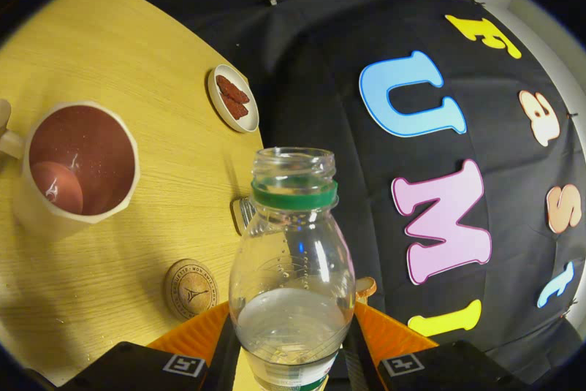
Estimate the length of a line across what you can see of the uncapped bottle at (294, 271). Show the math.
True span ≈ 5.3 cm
Endpoints: (231, 269), (353, 274)
Span in pixels = sqrt((353 - 231)^2 + (274 - 269)^2) = 122 px
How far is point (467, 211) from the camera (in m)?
0.549
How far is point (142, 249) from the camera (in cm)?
24.3
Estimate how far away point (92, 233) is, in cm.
18.3
